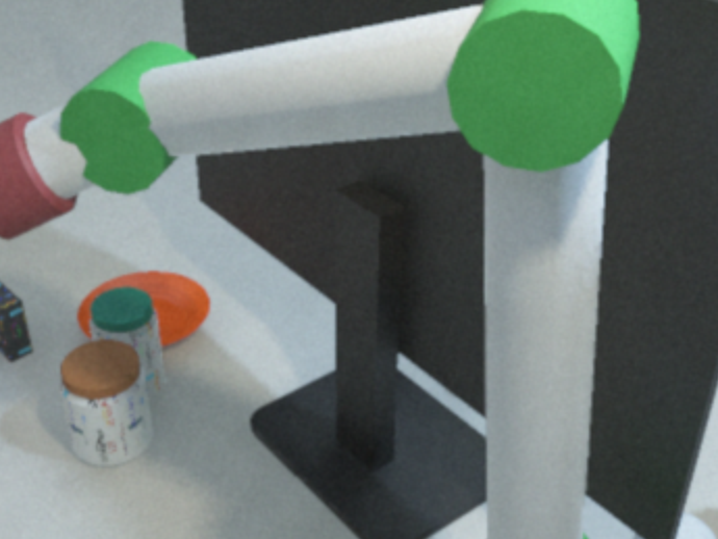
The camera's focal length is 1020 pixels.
The z-distance from the camera to the spot at pixel (130, 390) is 911 mm.
The actual distance between the spot at pixel (406, 423) and the spot at pixel (163, 379) is close to 249 mm.
The vector from the spot at pixel (373, 213) to the spot at pixel (365, 121) has a length of 267 mm.
The distance from the camera to the spot at pixel (163, 379) is 1023 mm.
The z-distance from the camera to the spot at pixel (406, 423) is 985 mm.
When the spot at pixel (75, 290) and the spot at pixel (373, 213) are compared by camera distance, the farther is the spot at pixel (75, 290).
In this image, the depth of the spot at pixel (107, 352) is roughly 929 mm.
From where the picture was taken, the spot at pixel (365, 121) is about 519 mm away.
